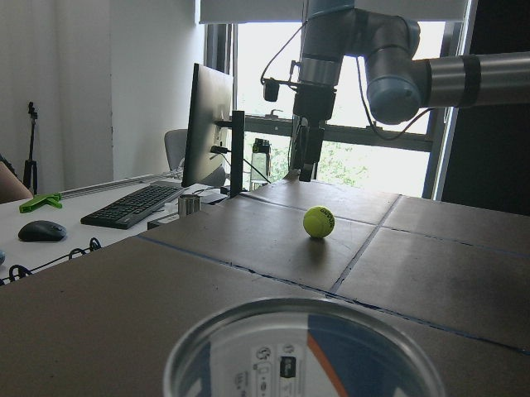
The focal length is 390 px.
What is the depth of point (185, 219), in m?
0.879
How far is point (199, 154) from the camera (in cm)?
106.7
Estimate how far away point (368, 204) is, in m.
1.129
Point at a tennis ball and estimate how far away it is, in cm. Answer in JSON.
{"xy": [319, 219], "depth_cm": 79.7}
